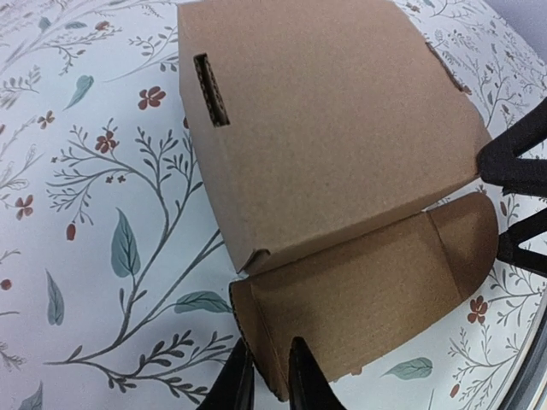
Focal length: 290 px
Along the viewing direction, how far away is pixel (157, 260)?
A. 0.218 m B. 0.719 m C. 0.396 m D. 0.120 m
D

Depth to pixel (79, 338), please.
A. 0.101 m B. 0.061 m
A

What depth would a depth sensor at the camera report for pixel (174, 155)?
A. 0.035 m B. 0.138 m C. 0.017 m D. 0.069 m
B

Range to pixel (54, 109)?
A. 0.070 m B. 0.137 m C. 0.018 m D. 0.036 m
B

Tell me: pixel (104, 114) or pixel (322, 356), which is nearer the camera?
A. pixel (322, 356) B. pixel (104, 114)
A

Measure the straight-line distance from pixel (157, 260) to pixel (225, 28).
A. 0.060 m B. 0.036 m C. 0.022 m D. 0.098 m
D

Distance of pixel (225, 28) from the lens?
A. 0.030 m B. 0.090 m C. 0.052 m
B

